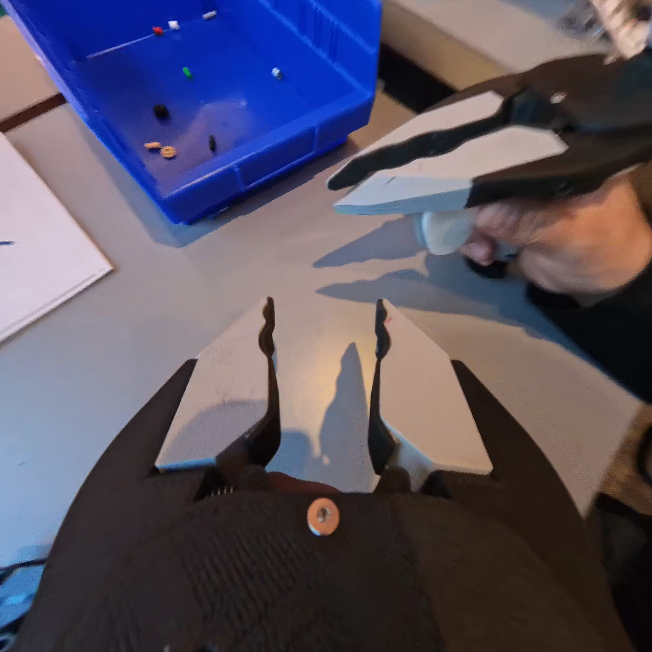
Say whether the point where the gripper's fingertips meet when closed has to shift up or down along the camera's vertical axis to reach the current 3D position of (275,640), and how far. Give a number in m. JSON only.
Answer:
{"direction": "down", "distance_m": 0.058}

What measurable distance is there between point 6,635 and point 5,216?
0.29 m

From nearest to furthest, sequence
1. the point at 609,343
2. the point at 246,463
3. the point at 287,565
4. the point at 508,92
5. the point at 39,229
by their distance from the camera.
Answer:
the point at 287,565, the point at 246,463, the point at 508,92, the point at 609,343, the point at 39,229

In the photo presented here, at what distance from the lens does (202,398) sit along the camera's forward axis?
0.08 m

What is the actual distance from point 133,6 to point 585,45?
1.483 ft

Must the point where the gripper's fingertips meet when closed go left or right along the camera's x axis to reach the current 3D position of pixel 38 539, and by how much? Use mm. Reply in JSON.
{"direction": "left", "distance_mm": 178}

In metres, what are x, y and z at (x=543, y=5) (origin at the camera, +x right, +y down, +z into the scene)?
(0.203, -0.299, 0.255)

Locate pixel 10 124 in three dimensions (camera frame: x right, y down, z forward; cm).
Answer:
(-31.6, -20.2, 27.4)

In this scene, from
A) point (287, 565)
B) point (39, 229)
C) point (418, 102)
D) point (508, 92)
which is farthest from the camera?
point (418, 102)

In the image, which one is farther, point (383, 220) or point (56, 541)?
point (383, 220)

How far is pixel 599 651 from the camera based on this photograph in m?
0.04

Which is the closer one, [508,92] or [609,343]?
[508,92]

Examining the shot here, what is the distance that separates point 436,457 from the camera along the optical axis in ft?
0.21

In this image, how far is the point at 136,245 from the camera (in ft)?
0.78

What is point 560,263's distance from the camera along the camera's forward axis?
17.2cm

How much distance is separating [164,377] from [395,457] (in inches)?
7.58

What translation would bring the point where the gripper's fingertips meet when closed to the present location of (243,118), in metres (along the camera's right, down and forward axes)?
(-0.086, -0.204, 0.136)

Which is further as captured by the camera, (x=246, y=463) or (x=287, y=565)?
(x=246, y=463)

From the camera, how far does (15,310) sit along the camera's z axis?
0.21 m

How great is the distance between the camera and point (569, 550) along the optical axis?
0.161ft

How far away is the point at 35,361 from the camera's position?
0.20m

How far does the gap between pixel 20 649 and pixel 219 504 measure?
0.098ft

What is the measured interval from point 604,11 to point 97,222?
18.75 inches

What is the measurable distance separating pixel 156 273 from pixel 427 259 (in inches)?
9.23

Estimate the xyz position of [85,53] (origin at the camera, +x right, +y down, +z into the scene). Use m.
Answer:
(-0.267, -0.302, 0.303)

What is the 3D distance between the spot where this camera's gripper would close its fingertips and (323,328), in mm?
71

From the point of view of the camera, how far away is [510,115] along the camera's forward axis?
148 mm
